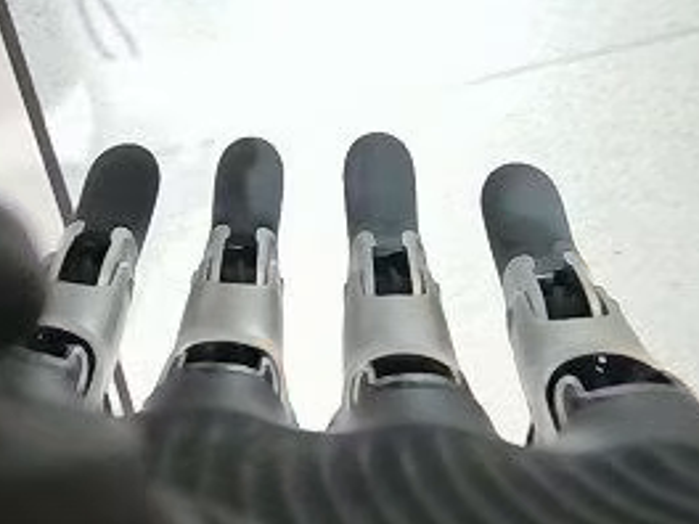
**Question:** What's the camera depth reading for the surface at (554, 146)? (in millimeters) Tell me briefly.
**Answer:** 544 millimeters or so.

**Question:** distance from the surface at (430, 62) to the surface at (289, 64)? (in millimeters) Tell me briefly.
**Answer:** It's about 91 millimeters.

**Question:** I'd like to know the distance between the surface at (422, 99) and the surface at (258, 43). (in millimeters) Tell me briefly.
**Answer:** It's about 115 millimeters.

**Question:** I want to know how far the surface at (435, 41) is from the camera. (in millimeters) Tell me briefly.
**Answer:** Close to 505 millimeters.

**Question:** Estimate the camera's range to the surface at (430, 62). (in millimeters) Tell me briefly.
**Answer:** 509 millimeters.

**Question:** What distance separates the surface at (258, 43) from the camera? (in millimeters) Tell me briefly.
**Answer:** I'd estimate 489 millimeters.

